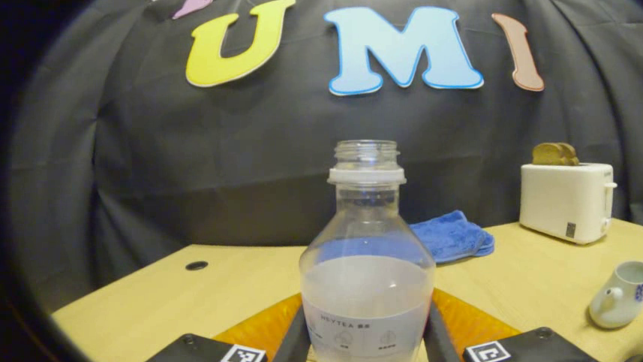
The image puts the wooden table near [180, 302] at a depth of 12.3 in.
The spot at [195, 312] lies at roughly 11.1 in from the camera.
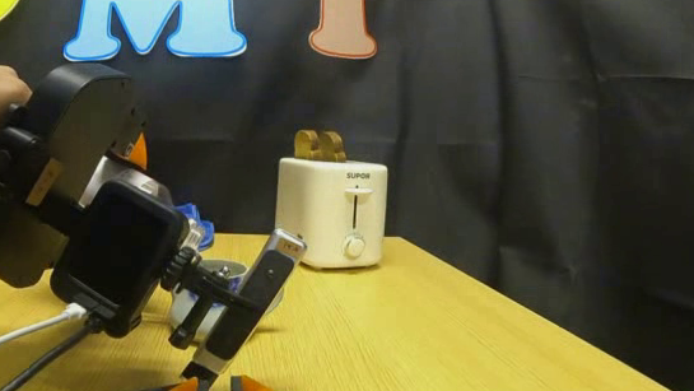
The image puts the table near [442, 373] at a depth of 11.9 in.
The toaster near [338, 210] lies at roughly 22.3 in from the camera.
